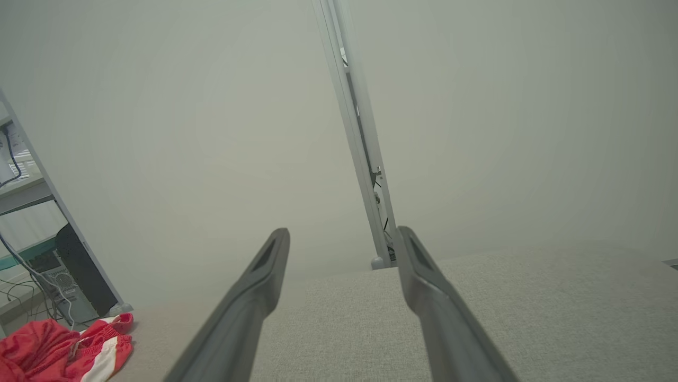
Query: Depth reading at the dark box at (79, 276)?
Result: 1.368 m
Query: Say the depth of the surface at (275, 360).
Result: 0.324 m
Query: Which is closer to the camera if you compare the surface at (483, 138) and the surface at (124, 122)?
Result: the surface at (483, 138)
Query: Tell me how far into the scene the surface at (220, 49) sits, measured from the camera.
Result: 0.634 m
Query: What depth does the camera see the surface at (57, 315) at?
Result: 1.408 m
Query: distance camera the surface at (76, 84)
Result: 0.699 m
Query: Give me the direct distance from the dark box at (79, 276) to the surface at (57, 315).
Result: 0.309 m
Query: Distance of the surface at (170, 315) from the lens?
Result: 0.514 m
